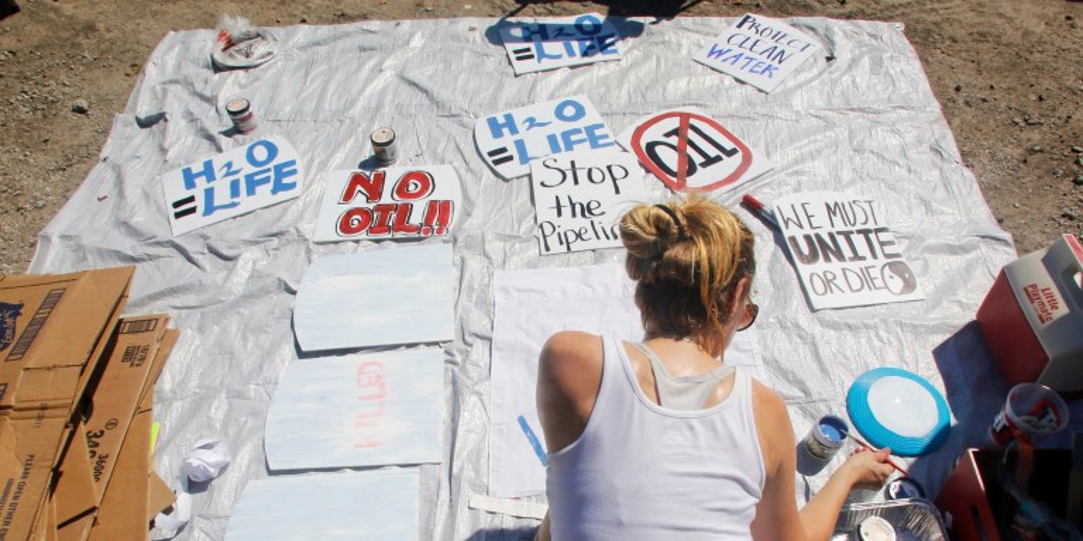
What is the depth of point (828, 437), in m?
1.69
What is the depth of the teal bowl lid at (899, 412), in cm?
180.8
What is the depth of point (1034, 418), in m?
1.58
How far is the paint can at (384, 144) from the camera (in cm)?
244.7
